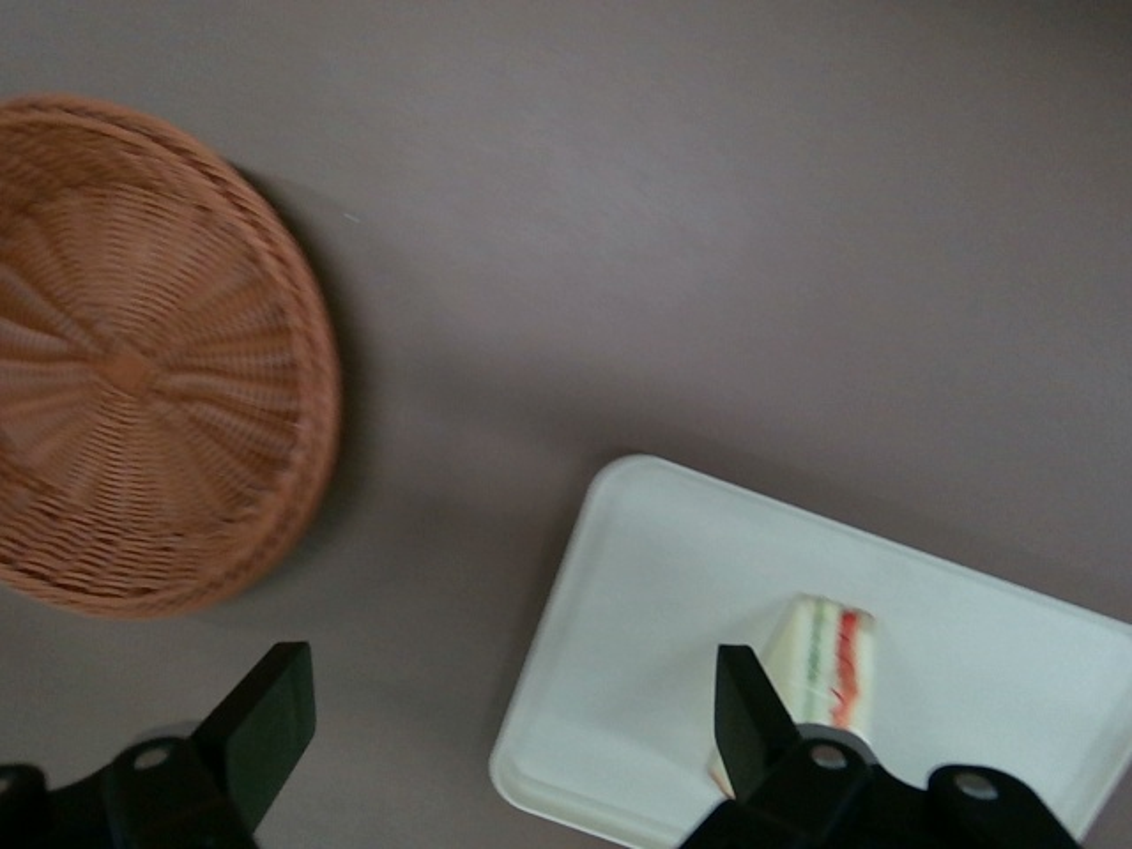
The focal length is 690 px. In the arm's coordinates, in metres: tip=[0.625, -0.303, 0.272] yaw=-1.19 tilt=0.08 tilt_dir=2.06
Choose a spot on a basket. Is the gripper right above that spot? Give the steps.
Basket: at (170, 363)
Spot straight below the gripper: (583, 443)
Error right in the image ≈ -0.254 m
Error up in the image ≈ 0.052 m
Image right, in the arm's axes = (cos(yaw), sin(yaw)) = (cos(-1.19), sin(-1.19)) = (0.372, -0.928)
Image up, in the arm's axes = (-sin(yaw), cos(yaw)) = (0.928, 0.372)
Move = error right × image right + error up × image up = -0.254 × (0.372, -0.928) + 0.052 × (0.928, 0.372) = (-0.046, 0.255) m
Goal = tip + move = (0.625, -0.303) + (-0.046, 0.255) = (0.579, -0.048) m
Length of the move = √((-0.046)² + 0.255²) = 0.259 m
Lined up (within 0.02 m)? 0.259 ≥ 0.02, so no
